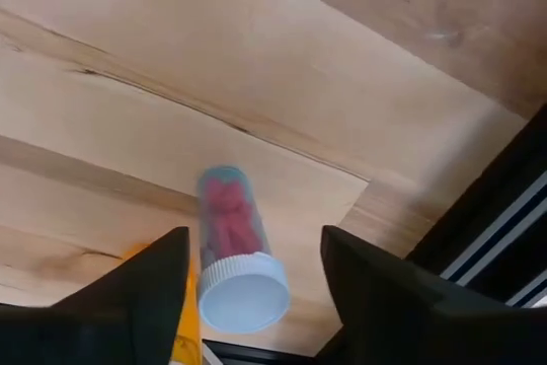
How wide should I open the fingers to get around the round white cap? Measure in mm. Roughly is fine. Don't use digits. twenty-eight millimetres
